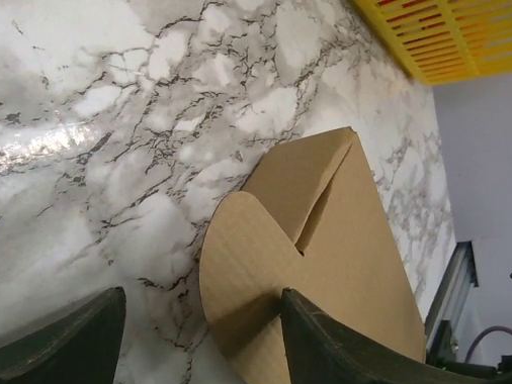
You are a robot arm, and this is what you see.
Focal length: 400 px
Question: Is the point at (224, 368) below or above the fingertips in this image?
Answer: below

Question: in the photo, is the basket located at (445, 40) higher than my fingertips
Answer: yes

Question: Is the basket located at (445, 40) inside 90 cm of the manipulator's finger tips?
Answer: yes

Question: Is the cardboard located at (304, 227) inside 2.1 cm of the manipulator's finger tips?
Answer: no

